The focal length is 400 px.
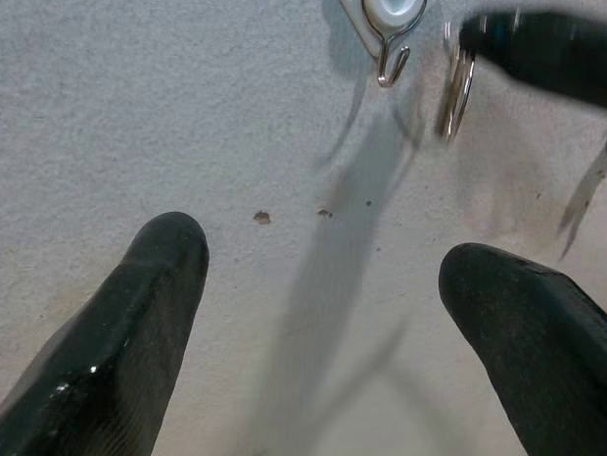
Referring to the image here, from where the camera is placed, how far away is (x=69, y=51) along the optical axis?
0.13 meters

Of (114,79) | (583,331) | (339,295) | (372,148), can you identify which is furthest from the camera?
(339,295)

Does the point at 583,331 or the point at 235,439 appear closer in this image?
the point at 583,331

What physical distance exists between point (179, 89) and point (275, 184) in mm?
60

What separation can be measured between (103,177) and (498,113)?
0.21m

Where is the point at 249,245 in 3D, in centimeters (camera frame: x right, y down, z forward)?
(-2.7, 0.9, 19.9)

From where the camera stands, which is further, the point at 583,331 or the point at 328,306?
the point at 328,306

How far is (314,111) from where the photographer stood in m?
0.18

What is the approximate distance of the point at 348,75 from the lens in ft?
0.59

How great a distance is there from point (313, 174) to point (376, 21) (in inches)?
2.89

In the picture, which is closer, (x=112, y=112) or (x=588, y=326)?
(x=588, y=326)

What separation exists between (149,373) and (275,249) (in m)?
0.14

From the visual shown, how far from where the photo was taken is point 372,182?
0.21m

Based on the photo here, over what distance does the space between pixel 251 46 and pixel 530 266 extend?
130 mm

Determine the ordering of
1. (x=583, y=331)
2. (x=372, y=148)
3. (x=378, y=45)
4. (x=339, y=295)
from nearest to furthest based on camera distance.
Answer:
1. (x=583, y=331)
2. (x=378, y=45)
3. (x=372, y=148)
4. (x=339, y=295)

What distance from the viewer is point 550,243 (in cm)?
31.0

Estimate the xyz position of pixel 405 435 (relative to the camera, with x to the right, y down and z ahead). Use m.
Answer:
(0.089, 0.181, 0.346)

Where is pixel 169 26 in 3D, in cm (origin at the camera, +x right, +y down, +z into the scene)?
(-4.9, -7.3, 14.3)

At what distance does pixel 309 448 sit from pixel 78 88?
28.1 cm

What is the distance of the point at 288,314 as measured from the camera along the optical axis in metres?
0.23

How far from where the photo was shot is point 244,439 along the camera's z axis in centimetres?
26.3

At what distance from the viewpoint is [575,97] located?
164 mm

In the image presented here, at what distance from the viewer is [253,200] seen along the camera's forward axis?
18.9cm
